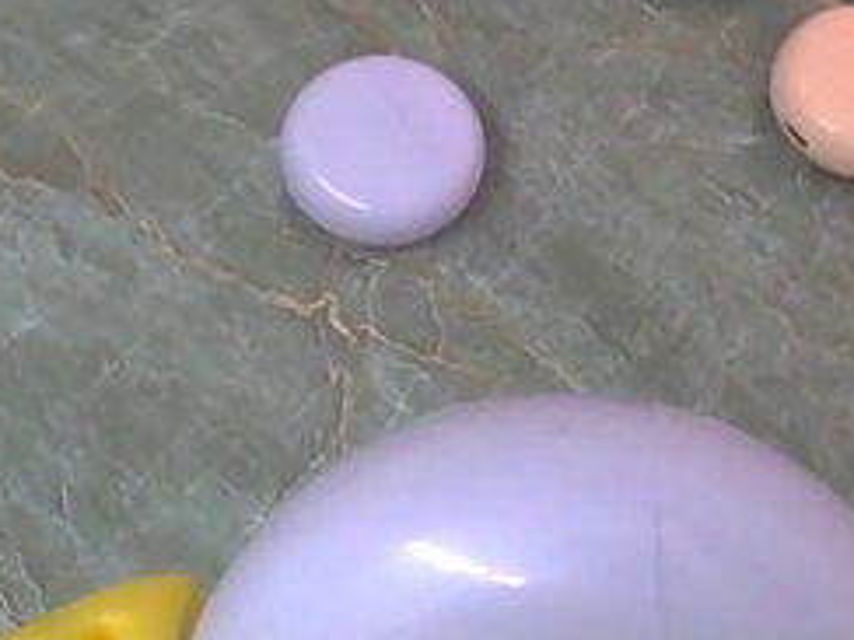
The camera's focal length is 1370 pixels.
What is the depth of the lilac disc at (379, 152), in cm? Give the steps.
Physical span ≈ 4.8 cm
Opposite edges: (281, 152), (484, 152)
Span in pixels = 484 - 281 = 203 px
Distance from the camera = focal length · physical span / span in pixels = 1370 · 4.8 / 203 = 32.4 cm
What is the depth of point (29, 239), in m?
0.323
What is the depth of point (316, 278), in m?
0.329
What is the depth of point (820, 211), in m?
0.361
